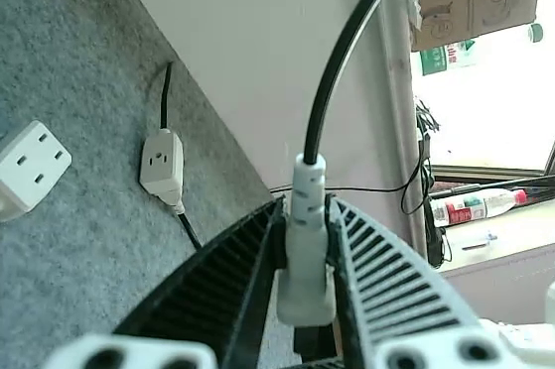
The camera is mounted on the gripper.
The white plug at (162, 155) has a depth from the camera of 35.5 cm.
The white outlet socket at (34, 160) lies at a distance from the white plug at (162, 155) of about 14.0 cm.
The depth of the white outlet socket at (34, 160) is 21.6 cm.
